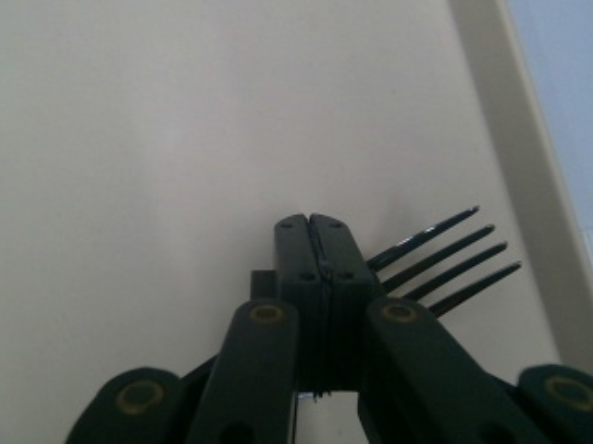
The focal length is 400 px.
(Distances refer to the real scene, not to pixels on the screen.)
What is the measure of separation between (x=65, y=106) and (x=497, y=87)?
0.402ft

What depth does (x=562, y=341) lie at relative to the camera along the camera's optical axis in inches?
4.55

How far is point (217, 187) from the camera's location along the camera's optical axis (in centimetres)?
11.3

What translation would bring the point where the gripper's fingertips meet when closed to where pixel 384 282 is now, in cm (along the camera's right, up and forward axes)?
(2.3, -1.0, 0.2)

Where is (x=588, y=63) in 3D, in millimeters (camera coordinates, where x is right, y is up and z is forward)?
(91, 50, 131)

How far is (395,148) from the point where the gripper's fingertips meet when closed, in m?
0.039

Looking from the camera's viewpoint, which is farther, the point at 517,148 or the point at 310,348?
the point at 517,148

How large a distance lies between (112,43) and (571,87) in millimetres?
140

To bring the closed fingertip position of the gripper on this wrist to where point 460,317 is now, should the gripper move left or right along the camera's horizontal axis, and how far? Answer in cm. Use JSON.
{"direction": "right", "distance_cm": 4.4}

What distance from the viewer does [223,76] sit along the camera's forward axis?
0.116 meters

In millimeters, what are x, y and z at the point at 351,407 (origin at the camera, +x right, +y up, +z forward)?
(15, -51, 111)

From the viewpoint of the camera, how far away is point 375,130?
0.119 m

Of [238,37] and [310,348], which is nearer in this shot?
[310,348]

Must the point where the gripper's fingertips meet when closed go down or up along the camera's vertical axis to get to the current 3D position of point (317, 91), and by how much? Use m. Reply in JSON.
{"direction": "up", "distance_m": 0.045}

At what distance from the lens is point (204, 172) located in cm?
11.3

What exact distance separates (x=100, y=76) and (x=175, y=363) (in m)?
0.084

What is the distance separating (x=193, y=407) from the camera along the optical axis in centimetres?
5.8

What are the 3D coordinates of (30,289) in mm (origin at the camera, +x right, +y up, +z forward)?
(-73, -19, 105)

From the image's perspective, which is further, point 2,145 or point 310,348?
point 2,145

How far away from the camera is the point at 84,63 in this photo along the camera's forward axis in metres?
0.112

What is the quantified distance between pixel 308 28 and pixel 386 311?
89mm

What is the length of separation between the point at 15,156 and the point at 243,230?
2.66 inches

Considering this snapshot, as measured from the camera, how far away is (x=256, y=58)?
0.385 feet

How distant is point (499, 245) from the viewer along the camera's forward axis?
0.118 metres

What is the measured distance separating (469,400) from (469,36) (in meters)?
0.107
